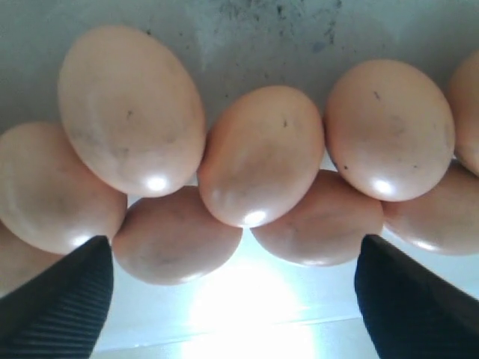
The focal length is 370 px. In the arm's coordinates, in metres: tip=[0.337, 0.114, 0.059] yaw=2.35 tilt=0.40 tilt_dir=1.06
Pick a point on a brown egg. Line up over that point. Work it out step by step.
Brown egg: at (130, 101)
Where the gripper would land: (231, 220)
Offset right in the image: about -0.028 m
Offset up in the image: about 0.049 m
Image right, in the arm's axes = (cos(yaw), sin(yaw)) = (cos(2.35), sin(2.35)) = (-0.703, 0.711)
Image up, in the arm's axes = (-sin(yaw), cos(yaw)) = (-0.711, -0.703)
Move = offset right * image right + offset up * image up = -0.028 * (-0.703, 0.711) + 0.049 * (-0.711, -0.703) = (-0.015, -0.054) m
Target = tip + move = (0.337, 0.114) + (-0.015, -0.054) = (0.322, 0.060) m
Length of the move = sqrt((-0.015)^2 + (-0.054)^2) = 0.056 m
Lined up before the move (within 0.02 m)? 0.056 >= 0.02, so no
